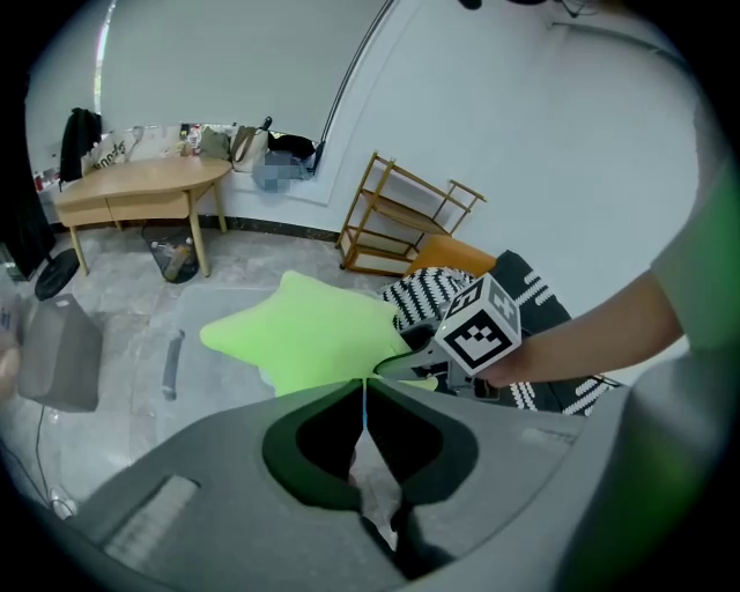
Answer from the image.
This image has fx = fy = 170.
**Question:** camera distance: the surface at x=372, y=152 less than the surface at x=261, y=416? Answer in JSON.
**Answer:** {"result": false}

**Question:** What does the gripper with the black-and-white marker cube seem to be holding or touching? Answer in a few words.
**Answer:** A soft star-shaped cushion

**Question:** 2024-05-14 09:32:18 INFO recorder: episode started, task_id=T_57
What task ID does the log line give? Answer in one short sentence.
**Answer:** The task ID is T_57.

**Question:** Depth-wise, how much farther is the surface at x=352, y=227 than the wooden shelf at x=405, y=220 in centimetres? Answer in JSON.
**Answer:** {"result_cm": 22.1}

**Question:** Let me know the depth of the surface at x=287, y=177. Report lengths in centimetres. Answer in JSON.
**Answer:** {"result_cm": 80.6}

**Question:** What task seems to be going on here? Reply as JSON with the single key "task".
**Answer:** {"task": "handling a plush cushion with two grippers"}

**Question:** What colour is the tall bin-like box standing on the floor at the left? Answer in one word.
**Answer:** Grey

